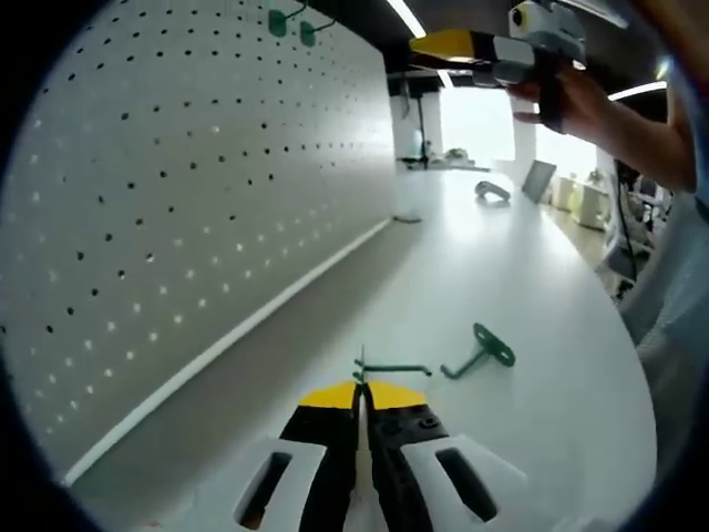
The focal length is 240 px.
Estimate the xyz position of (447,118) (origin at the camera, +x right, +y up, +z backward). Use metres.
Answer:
(1.911, 3.324, -4.056)

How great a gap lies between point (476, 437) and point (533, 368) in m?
0.072

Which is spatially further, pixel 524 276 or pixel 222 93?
pixel 524 276

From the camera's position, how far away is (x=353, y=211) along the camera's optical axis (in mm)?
342

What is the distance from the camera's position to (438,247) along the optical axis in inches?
13.02

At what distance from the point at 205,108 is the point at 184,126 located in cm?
2.4

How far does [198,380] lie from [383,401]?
0.157m

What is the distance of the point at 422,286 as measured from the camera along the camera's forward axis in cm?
24.4

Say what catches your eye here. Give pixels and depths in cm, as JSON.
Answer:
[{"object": "table", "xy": [532, 277], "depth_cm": 23.2}, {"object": "green hook", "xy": [390, 369], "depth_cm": 15.3}, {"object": "pegboard", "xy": [166, 200], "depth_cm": 11.7}]

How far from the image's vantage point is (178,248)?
0.440 ft

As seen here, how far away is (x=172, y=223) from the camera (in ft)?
0.412

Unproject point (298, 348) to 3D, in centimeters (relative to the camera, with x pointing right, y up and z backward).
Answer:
(-4.9, -6.2, -17.9)

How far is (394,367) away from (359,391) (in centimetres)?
6.2

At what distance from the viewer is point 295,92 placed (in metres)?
0.191

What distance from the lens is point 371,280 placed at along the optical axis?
10.43 inches

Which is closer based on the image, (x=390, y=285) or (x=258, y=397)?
(x=258, y=397)

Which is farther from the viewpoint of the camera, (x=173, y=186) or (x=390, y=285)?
(x=390, y=285)

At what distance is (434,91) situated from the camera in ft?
12.719
